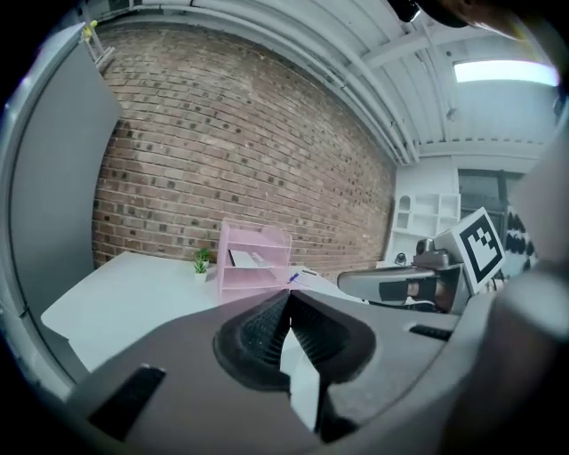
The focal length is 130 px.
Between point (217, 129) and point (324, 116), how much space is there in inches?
36.29

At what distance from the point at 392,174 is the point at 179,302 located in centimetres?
295.4

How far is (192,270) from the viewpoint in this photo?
0.557m

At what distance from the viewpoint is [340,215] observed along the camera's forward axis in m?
1.232

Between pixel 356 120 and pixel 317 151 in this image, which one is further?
pixel 356 120

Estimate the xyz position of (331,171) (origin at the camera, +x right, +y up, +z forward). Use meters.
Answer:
(0.395, 0.467, 1.100)

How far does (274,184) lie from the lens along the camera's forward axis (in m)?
0.850

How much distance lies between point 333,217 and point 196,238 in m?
1.080

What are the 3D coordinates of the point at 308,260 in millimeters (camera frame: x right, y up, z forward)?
(193, -305, 1103)

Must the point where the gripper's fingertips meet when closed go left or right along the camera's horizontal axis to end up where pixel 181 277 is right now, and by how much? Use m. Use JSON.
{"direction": "left", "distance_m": 0.461}

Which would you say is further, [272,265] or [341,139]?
[341,139]

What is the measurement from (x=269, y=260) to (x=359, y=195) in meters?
1.324

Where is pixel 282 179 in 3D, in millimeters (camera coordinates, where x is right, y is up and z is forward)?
(-26, 304, 874)

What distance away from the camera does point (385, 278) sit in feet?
0.336

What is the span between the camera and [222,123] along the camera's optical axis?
624mm

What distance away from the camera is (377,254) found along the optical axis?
188.3cm

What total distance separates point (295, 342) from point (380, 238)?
2.103 metres

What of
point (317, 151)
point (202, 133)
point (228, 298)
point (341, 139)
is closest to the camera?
point (228, 298)

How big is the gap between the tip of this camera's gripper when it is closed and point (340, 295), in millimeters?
668

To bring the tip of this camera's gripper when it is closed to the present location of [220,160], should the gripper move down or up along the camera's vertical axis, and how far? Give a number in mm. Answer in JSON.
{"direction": "up", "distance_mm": 415}

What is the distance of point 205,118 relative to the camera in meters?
0.570

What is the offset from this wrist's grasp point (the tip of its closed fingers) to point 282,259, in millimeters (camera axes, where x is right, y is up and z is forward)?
(-23, -82, 398)

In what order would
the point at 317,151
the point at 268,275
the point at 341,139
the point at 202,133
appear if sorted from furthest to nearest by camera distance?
the point at 341,139
the point at 317,151
the point at 202,133
the point at 268,275

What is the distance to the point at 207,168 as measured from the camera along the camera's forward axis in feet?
2.084

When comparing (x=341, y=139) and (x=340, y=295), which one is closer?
(x=340, y=295)

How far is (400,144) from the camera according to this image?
138.9 cm

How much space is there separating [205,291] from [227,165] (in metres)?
0.644
